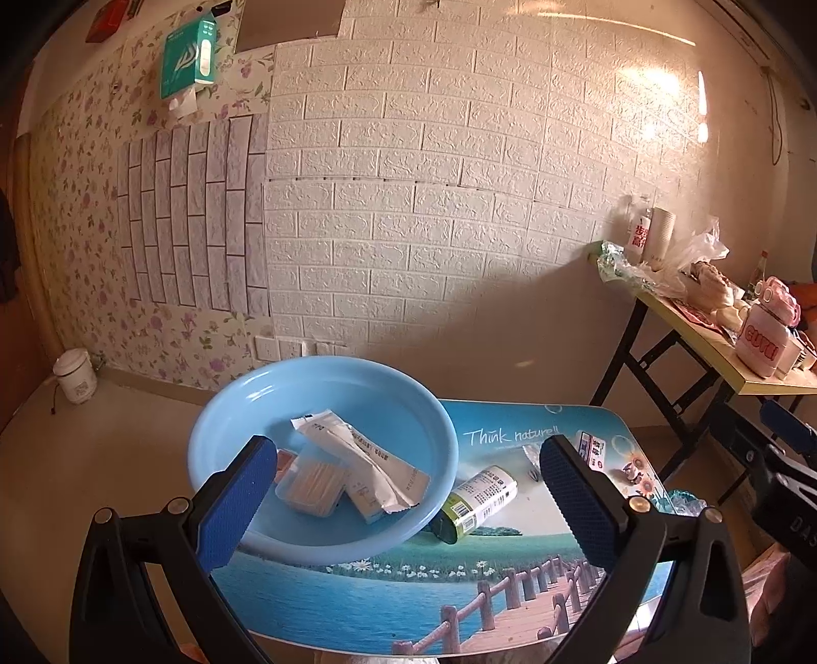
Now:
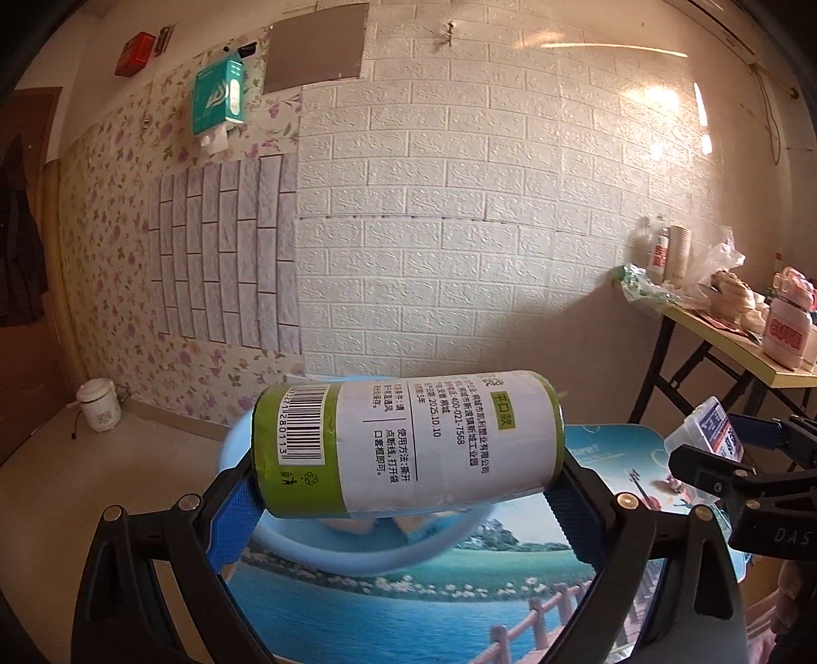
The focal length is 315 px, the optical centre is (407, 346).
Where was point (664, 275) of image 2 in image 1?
[642, 255]
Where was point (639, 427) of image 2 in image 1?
[601, 410]
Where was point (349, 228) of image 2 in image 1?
[319, 190]
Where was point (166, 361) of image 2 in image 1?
[138, 327]
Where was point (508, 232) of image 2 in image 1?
[484, 199]
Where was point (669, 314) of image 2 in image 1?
[643, 299]
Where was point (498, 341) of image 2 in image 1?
[467, 307]
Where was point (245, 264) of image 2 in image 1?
[214, 227]
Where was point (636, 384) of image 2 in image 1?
[604, 361]
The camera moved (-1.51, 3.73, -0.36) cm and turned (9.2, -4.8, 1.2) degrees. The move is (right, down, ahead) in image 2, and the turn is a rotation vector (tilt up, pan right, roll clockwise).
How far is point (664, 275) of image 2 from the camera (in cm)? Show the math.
Same point in image 1: (642, 255)
Lens distortion: too large to triangulate
Depth: about 65.8 cm
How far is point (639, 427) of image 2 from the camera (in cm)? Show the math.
Same point in image 1: (601, 410)
Lens distortion: too large to triangulate
Depth: about 42.7 cm
